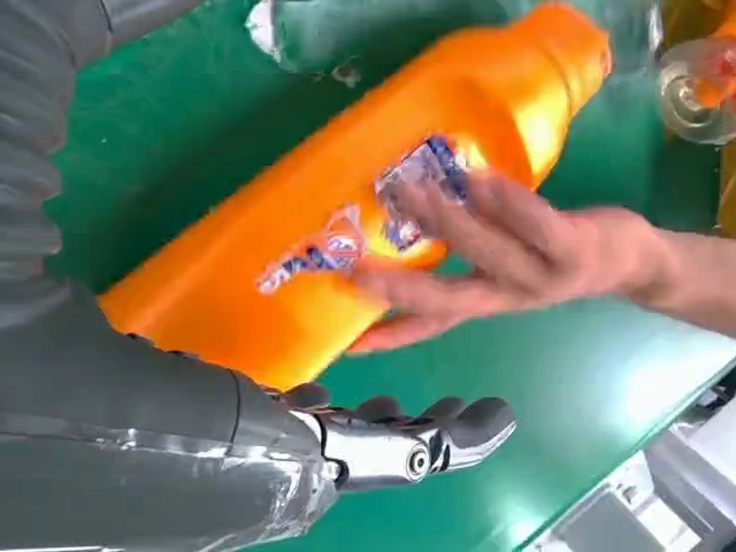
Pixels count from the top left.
> What depth would a depth sensor at the camera report for the orange bottle @ (x=363, y=207)?
0.203 m
> Would you say the point at (x=277, y=300) sits under 0.12 m away from the camera?
nope
> How far into the scene is the point at (x=199, y=215), counting from the camera?
0.235 m
> Compute the depth of the point at (x=595, y=196) in camera coordinates.
0.363 m
> From the camera, how far is the point at (x=374, y=209)?
0.204 m
> closest to cam between the point at (x=217, y=286) and the point at (x=77, y=271)?
the point at (x=217, y=286)
